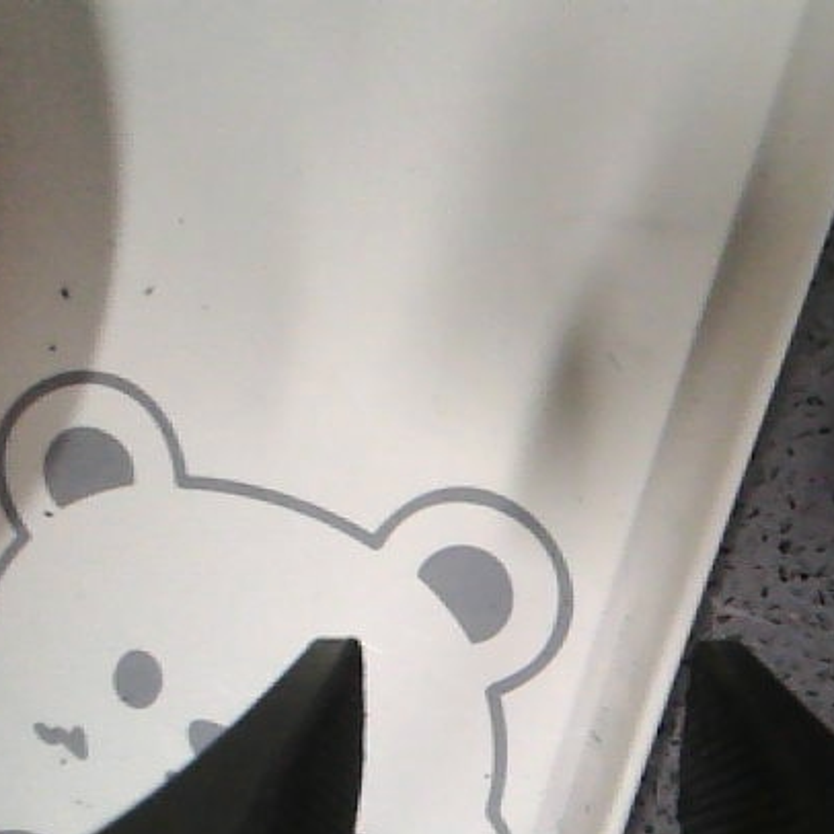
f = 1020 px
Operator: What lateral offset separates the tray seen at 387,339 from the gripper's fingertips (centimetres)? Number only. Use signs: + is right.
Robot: -2.2
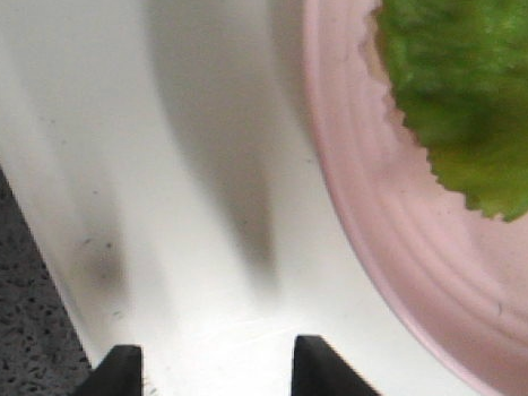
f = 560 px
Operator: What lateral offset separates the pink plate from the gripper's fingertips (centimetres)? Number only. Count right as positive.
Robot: +7.6
